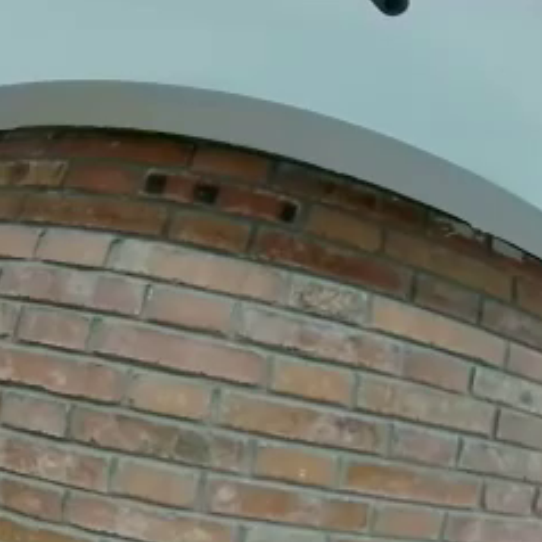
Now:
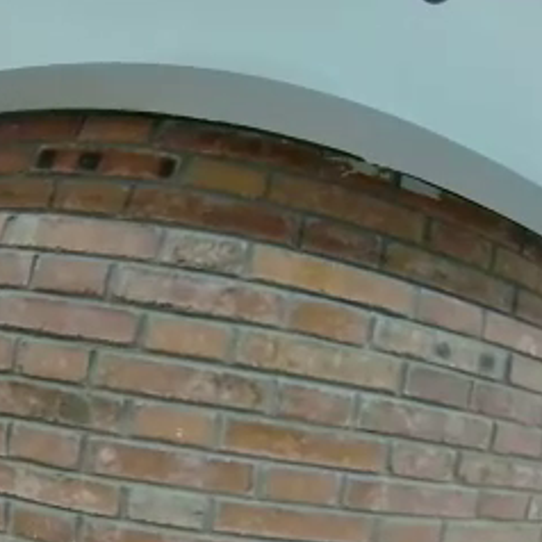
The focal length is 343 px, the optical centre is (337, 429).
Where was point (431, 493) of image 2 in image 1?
[514, 526]
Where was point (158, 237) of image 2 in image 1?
[283, 281]
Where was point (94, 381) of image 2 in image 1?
[216, 419]
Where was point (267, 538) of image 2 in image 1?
out of view
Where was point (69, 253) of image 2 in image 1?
[188, 287]
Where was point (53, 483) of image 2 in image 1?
[162, 522]
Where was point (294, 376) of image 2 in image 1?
[408, 421]
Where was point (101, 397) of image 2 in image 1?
[223, 436]
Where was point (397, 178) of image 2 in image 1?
[489, 241]
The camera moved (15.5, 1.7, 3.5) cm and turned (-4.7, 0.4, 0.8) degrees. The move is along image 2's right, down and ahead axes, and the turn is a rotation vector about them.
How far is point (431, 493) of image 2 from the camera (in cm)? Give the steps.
Same point in image 1: (514, 526)
Lens distortion: too large to triangulate
Depth ≈ 52.2 cm
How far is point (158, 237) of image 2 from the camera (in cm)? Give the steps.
Same point in image 1: (283, 281)
Lens distortion: too large to triangulate
Depth ≈ 38.5 cm
